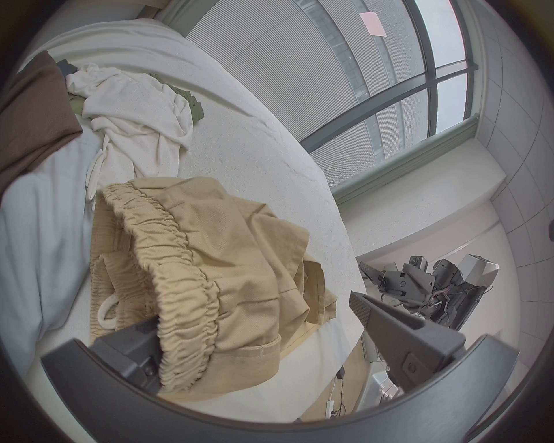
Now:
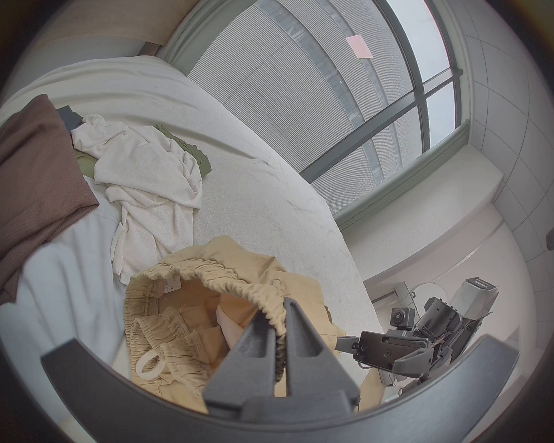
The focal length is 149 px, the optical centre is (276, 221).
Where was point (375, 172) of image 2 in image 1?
[377, 149]
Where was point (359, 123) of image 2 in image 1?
[364, 98]
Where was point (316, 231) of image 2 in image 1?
[311, 198]
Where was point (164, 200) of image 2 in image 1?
[149, 130]
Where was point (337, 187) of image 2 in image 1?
[336, 161]
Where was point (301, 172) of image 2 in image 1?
[301, 141]
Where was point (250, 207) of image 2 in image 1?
[244, 159]
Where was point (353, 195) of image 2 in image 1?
[352, 170]
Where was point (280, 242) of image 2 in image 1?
[273, 198]
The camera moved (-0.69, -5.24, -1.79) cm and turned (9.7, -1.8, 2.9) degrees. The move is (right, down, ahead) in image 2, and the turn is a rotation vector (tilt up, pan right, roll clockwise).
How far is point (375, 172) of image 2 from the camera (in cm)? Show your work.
Same point in image 1: (377, 149)
Lens distortion: too large to triangulate
Estimated depth ≈ 151.7 cm
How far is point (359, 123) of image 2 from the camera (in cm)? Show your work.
Same point in image 1: (364, 98)
Lens distortion: too large to triangulate
Estimated depth ≈ 117.4 cm
